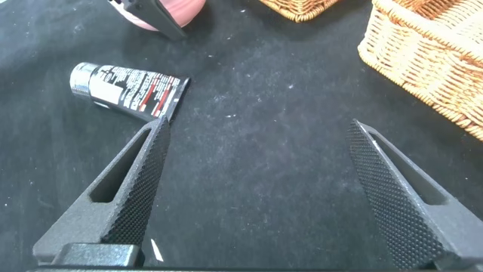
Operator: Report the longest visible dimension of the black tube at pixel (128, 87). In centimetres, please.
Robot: 12.8 centimetres
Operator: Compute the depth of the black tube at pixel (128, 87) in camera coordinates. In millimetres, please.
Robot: 285 millimetres
